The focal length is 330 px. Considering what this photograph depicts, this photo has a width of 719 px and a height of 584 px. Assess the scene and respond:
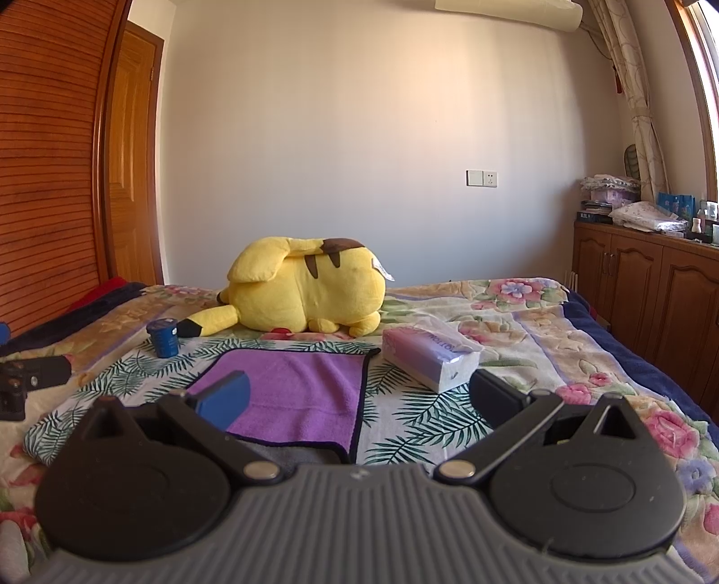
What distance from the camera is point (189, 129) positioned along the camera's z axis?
164.8 cm

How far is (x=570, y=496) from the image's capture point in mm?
43

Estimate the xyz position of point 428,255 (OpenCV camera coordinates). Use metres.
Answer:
(0.355, -0.211, 1.749)

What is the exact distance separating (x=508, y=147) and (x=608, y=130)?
28.93 inches

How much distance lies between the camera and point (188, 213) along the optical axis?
179.7 cm

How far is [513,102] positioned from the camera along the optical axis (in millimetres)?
1467

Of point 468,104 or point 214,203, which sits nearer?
point 468,104

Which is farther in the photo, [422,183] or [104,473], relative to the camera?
[422,183]

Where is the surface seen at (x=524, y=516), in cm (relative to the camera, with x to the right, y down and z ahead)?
(2.7, 3.7, 4.1)

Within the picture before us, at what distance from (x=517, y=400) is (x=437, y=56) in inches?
76.47

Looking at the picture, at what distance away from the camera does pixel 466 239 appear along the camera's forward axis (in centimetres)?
170.4

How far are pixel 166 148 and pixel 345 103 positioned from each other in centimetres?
115.2

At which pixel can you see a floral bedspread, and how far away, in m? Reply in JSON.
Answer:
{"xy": [539, 315], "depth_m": 0.810}

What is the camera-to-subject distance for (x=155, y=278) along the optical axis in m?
1.791

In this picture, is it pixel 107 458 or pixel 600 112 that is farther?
pixel 600 112

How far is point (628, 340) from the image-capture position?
1109 mm

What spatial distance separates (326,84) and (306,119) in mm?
236

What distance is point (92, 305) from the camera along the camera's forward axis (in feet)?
2.409
